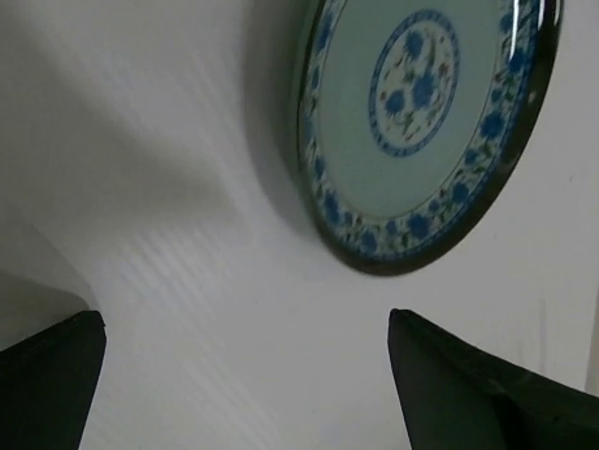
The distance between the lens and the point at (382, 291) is 9.6 inches.
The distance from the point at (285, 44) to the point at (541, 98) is 5.5 inches.
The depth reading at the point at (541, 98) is 9.5 inches.
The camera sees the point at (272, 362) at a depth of 8.2 inches.
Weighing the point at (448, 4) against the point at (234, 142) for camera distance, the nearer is the point at (234, 142).
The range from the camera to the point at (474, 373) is 3.7 inches.
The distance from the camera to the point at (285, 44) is 6.2 inches.
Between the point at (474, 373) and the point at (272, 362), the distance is 5.0 inches.
